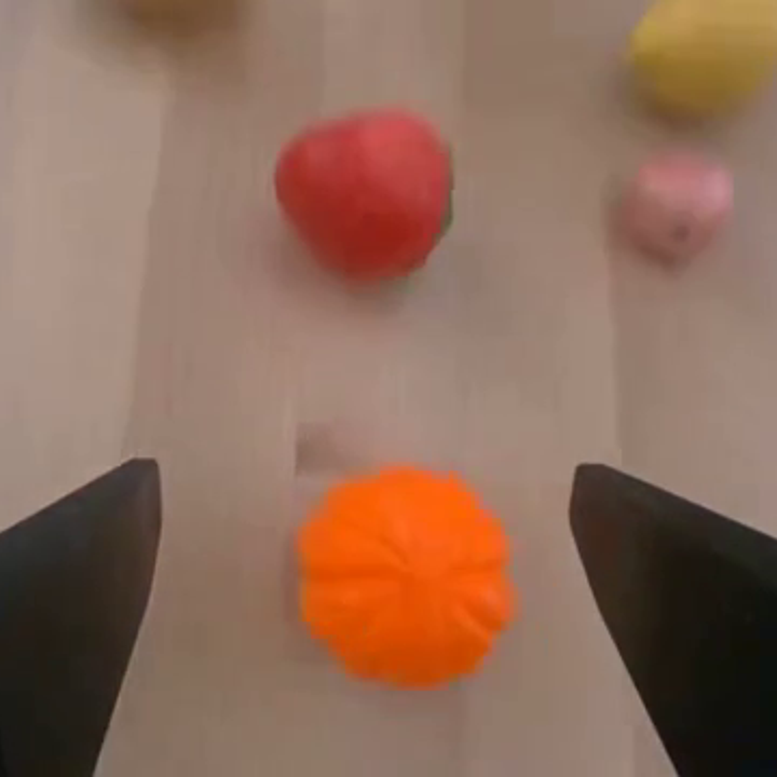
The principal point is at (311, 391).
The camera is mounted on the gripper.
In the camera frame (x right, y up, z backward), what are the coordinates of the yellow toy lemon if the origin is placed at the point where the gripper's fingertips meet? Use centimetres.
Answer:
(10.9, 11.9, -9.8)
